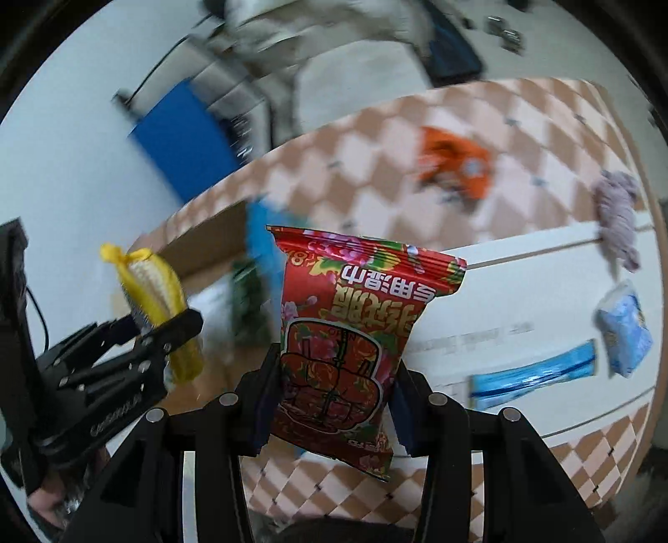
3D distance between the orange packet at (454, 166) and the surface at (406, 328) = 20.5 cm.
range to the flat light blue packet at (534, 371) = 19.2 cm.
checked tablecloth (x, y) = (375, 166)
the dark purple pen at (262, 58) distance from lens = Not in the image.
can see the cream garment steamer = No.
the surface at (288, 333) observed depth = 9.7 cm.
red snack packet pixel = (346, 334)
depth of the surface at (484, 346) = 22.6 cm.
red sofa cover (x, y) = Not in the image.
